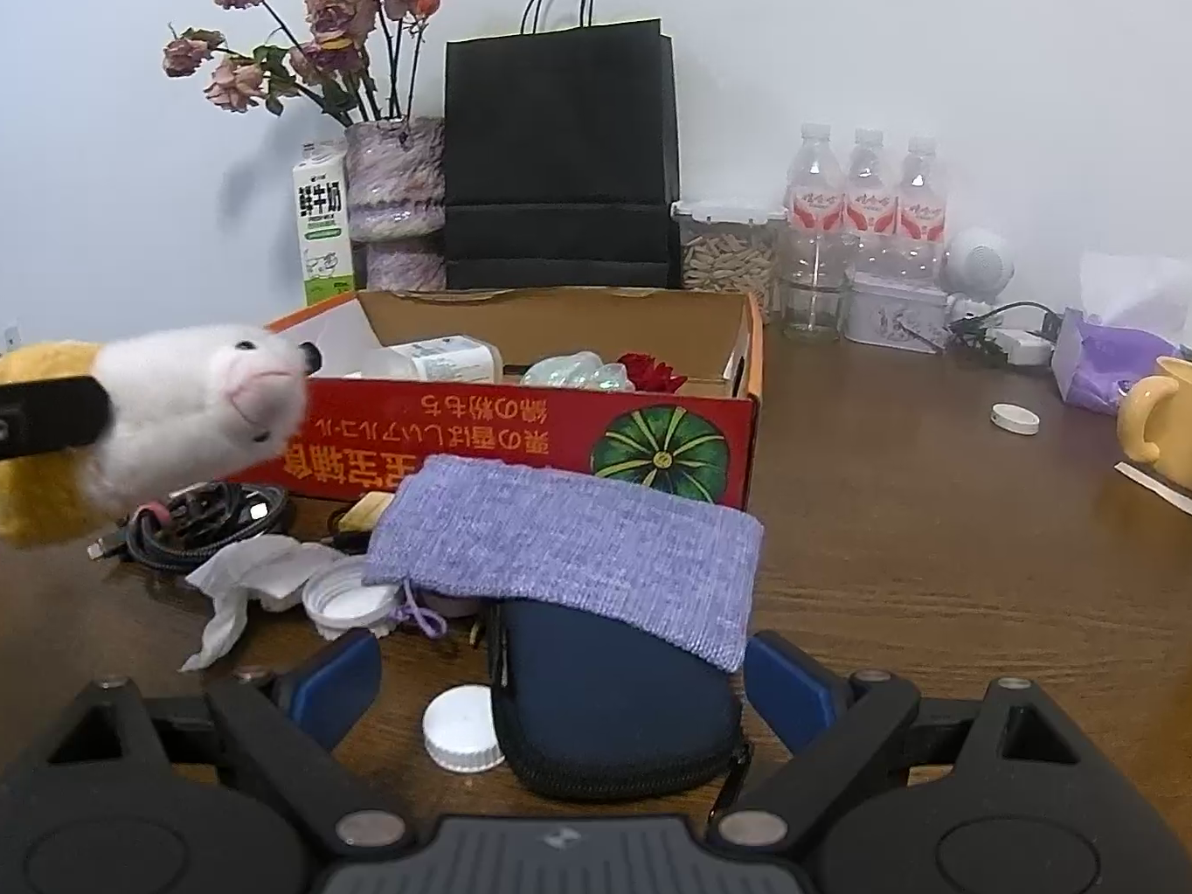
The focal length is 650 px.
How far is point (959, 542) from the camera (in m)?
0.28
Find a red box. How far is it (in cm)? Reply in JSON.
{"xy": [530, 435], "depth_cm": 28.3}
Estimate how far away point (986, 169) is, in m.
0.57
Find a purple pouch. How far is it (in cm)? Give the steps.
Pixel: (573, 544)
Endpoints: (388, 506), (751, 595)
Apparent size = √((751 - 388)² + (595 - 506)²) = 374 px
Physical size ≈ 13.7 cm
Distance = focal length · physical size / apparent size = 650 · 13.7 / 374 = 23.8 cm
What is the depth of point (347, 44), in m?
0.53
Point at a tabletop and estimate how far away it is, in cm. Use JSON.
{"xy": [958, 553], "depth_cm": 27.2}
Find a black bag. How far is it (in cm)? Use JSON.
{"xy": [560, 155], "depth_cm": 62.4}
